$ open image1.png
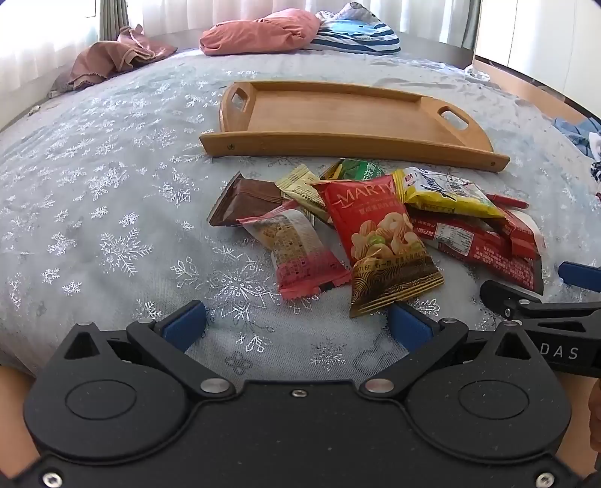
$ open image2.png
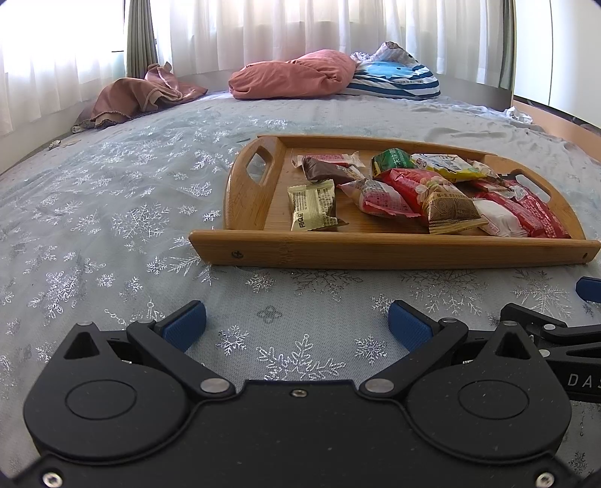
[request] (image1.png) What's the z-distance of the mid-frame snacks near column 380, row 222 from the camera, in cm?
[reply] 15.3 centimetres from the camera.
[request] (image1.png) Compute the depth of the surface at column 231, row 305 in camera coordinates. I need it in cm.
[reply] About 15.0 centimetres.
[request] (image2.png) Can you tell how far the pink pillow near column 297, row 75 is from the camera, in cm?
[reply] Its depth is about 94.8 centimetres.
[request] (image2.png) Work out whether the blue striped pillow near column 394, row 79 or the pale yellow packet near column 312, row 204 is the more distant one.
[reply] Looks like the blue striped pillow.
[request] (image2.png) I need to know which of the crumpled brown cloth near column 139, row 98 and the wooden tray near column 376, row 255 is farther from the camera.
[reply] It would be the crumpled brown cloth.
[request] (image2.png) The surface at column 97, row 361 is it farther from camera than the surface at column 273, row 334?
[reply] No.
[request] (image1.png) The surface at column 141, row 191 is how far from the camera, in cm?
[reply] Roughly 22.1 centimetres.
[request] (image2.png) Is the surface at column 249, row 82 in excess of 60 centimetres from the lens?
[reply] Yes.
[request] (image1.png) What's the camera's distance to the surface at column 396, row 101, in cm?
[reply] Approximately 46.2 centimetres.
